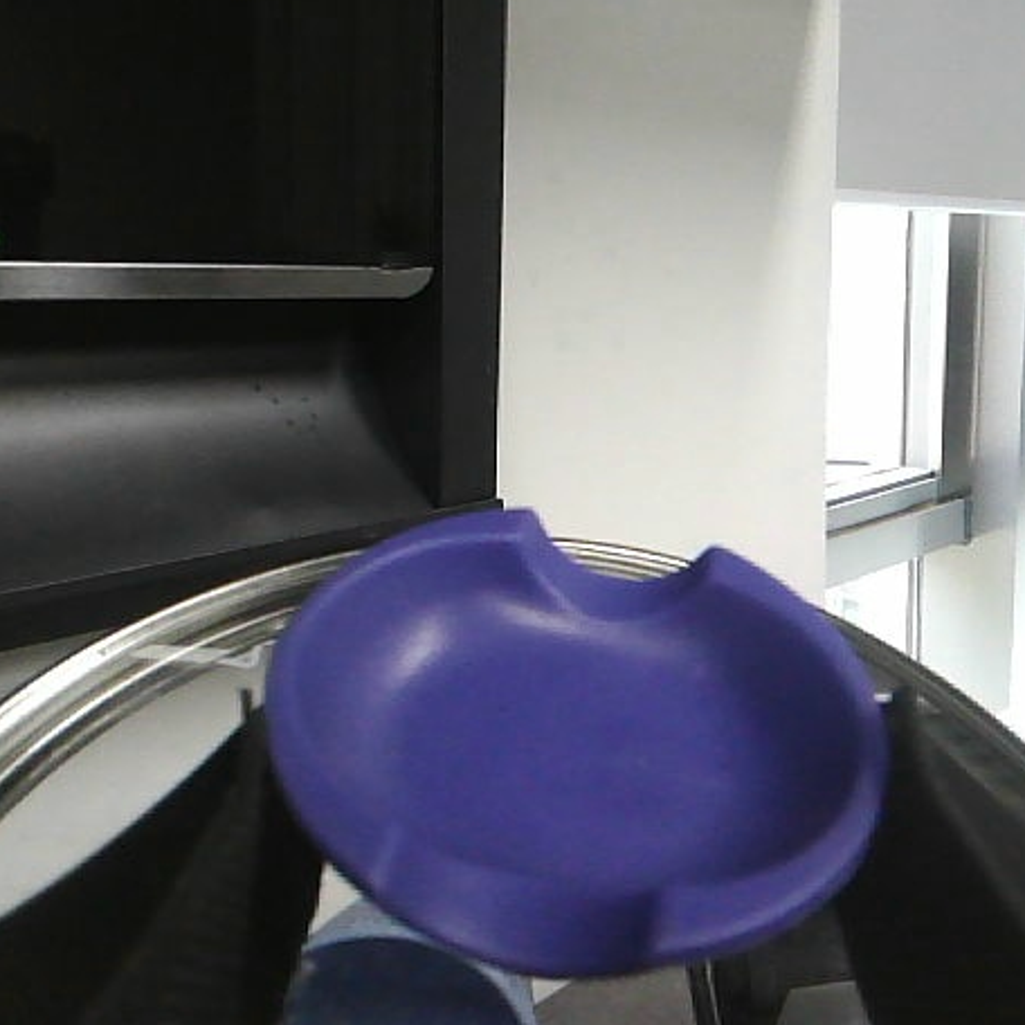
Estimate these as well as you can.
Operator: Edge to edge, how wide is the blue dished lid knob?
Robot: 58 millimeters
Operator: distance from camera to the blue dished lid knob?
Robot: 110 millimeters
